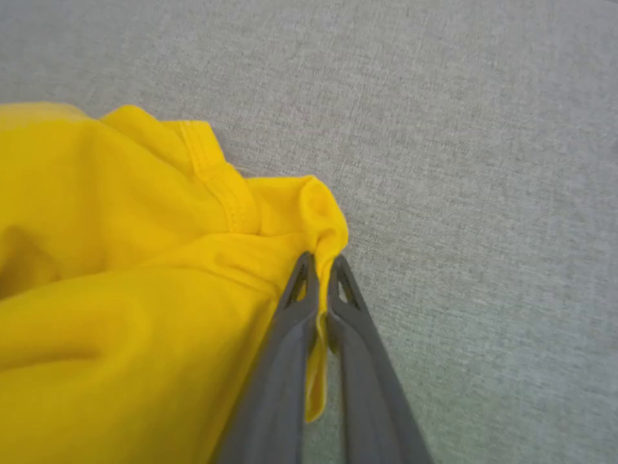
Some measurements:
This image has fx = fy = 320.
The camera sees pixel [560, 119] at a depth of 5 in.
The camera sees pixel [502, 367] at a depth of 4 in.
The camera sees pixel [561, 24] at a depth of 5 in.
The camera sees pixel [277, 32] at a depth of 5 in.
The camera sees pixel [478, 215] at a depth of 4 in.
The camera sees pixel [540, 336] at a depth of 4 in.
